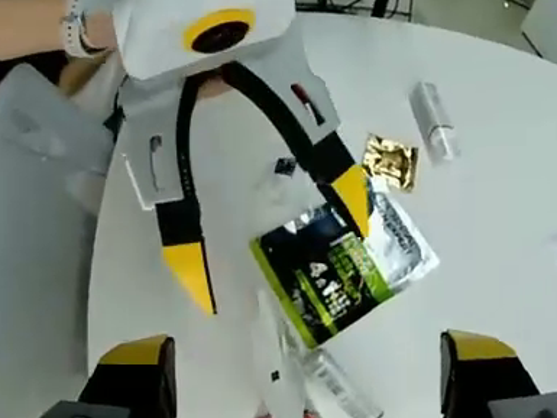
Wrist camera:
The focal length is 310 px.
The small gold foil packet is roughly 0.063 m across.
Along the camera's viewing axis, the small gold foil packet is 0.349 m out.
